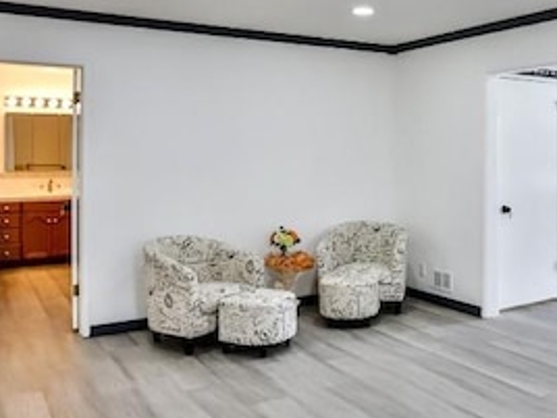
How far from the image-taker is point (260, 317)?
497cm

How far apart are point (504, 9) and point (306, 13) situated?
151 centimetres

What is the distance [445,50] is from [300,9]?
166cm

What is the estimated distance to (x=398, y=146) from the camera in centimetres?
681

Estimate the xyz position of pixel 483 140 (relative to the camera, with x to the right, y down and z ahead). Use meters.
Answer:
(1.75, -0.58, 5.66)

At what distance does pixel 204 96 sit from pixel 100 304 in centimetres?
182

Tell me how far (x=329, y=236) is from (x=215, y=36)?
6.64 ft

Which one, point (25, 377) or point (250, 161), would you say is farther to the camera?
point (250, 161)

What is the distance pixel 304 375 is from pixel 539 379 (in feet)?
4.93

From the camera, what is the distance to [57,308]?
6.76m

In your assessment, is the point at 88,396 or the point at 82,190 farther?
the point at 82,190

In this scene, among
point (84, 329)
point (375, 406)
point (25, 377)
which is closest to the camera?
point (375, 406)

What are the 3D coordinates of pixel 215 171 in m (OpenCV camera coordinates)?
(-0.51, -0.33, 6.04)

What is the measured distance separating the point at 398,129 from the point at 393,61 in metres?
0.70

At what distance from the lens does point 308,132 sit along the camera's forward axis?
643 cm

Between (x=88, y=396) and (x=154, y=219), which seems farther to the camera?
(x=154, y=219)

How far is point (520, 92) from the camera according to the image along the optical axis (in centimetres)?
581

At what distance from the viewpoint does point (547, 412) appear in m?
3.66

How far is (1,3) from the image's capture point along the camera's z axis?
17.3ft

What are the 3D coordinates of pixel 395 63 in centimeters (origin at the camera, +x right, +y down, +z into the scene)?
(117, -147, 675)

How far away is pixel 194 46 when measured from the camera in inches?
231

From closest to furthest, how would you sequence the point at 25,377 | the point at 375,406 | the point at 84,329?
the point at 375,406 → the point at 25,377 → the point at 84,329

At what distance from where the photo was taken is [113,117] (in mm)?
5669
